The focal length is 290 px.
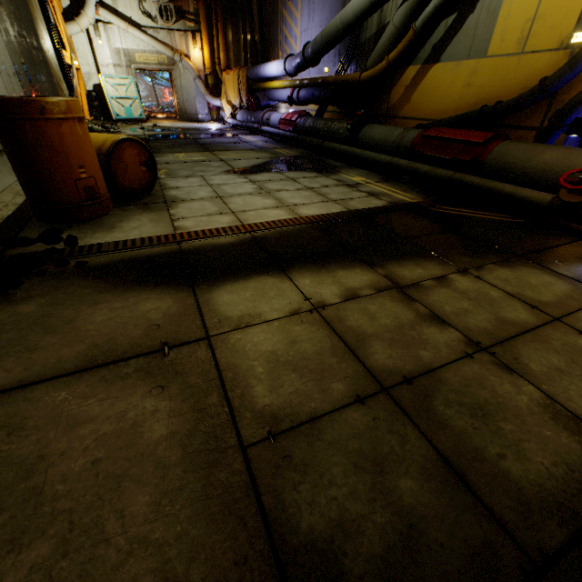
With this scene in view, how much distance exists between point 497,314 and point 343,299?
1.09 m

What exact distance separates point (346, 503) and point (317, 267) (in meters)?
1.80

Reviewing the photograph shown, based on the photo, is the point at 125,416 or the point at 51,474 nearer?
the point at 51,474

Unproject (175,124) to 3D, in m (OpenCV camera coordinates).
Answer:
(-6.15, -8.92, 15.55)

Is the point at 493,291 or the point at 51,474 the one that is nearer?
the point at 51,474

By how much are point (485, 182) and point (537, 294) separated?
2.73 metres

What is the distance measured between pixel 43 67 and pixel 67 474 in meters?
11.1

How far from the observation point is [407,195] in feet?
15.3

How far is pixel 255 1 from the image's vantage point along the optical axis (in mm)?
13461

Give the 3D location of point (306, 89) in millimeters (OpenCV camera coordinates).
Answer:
(541, -6852, 9898)

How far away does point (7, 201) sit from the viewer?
150 inches

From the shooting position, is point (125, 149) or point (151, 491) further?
point (125, 149)

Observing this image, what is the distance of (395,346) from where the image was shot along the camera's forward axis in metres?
1.76

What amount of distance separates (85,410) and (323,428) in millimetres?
1111

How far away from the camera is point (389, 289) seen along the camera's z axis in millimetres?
2303

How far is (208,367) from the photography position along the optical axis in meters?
1.59

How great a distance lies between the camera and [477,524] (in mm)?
1026

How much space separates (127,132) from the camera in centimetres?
1159

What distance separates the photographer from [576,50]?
429 centimetres

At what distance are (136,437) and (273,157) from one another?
23.9 feet

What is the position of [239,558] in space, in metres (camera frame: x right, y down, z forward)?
(-0.17, 0.86, 0.94)

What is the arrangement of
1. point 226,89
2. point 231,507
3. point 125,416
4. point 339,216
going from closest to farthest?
1. point 231,507
2. point 125,416
3. point 339,216
4. point 226,89

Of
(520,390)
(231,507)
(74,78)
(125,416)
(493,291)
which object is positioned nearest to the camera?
(231,507)
